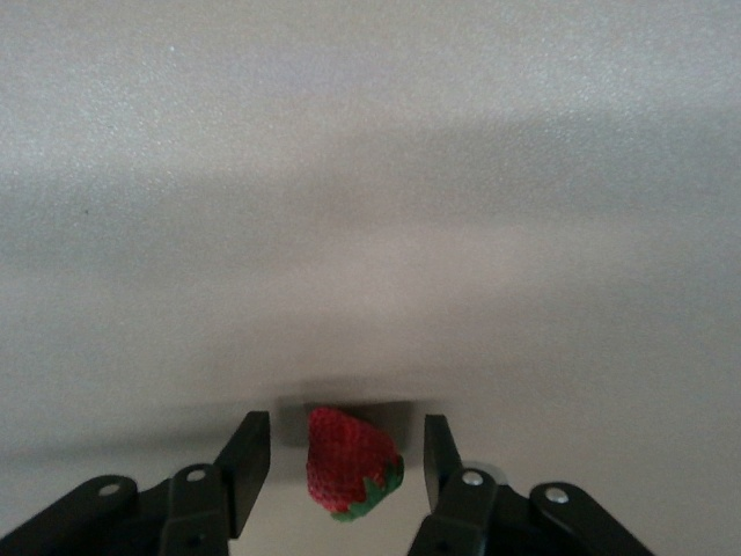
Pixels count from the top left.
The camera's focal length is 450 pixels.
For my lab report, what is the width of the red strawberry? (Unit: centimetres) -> 3 cm
